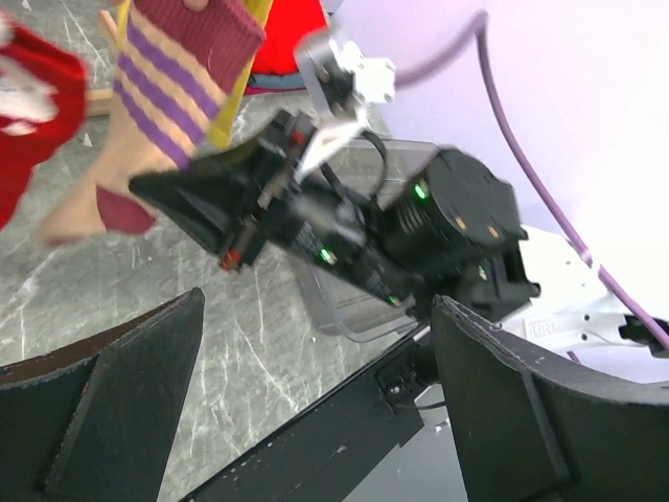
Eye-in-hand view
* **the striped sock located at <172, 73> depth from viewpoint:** 9in
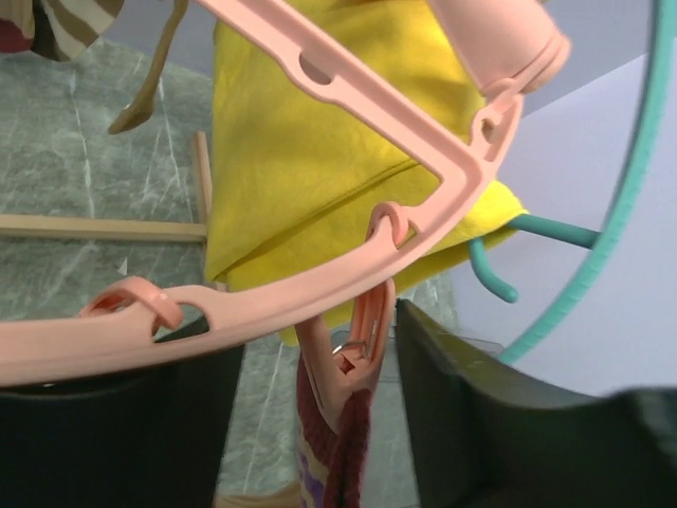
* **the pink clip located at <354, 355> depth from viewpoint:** 5in
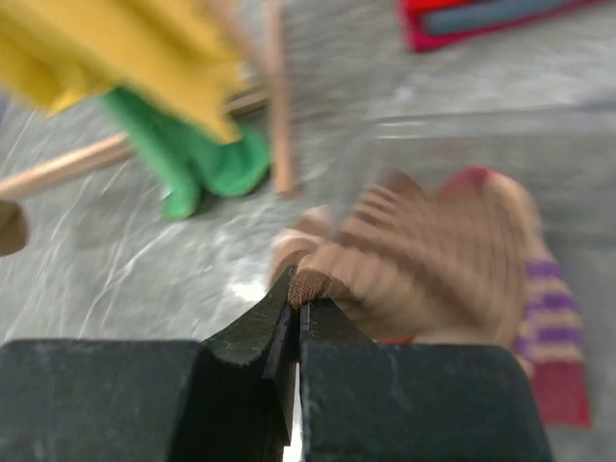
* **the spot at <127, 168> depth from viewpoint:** 21in
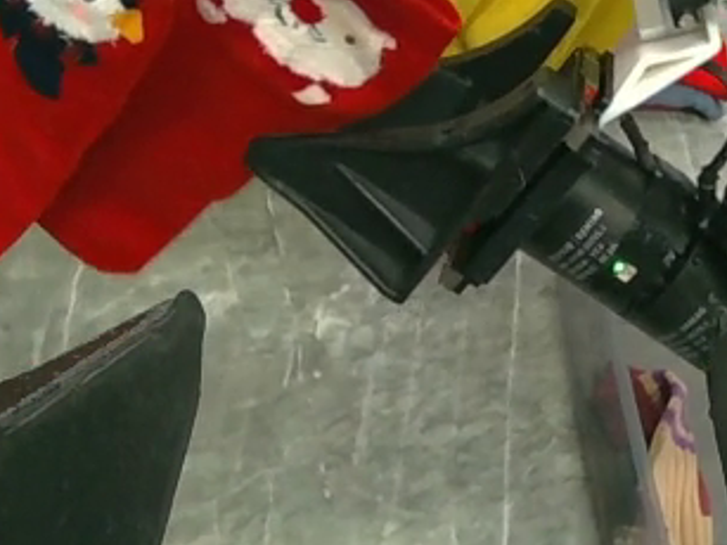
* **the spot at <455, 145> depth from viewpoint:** 12in
